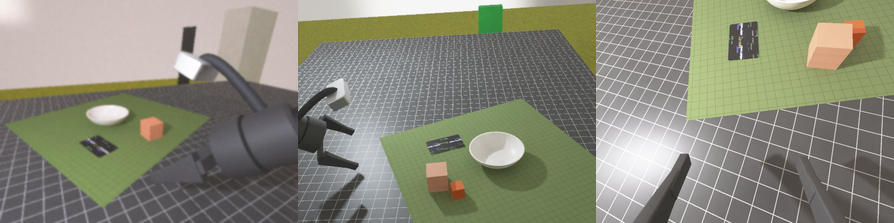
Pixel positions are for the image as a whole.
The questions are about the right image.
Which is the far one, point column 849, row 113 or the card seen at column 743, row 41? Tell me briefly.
The card seen at column 743, row 41 is the farther one.
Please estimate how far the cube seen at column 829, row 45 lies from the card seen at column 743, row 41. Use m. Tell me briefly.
~0.14 meters
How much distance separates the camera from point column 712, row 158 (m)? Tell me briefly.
That's 0.19 meters.
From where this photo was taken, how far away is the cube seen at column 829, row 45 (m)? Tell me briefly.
About 0.17 meters from the camera.
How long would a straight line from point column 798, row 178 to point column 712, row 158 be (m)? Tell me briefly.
It's about 0.11 meters.
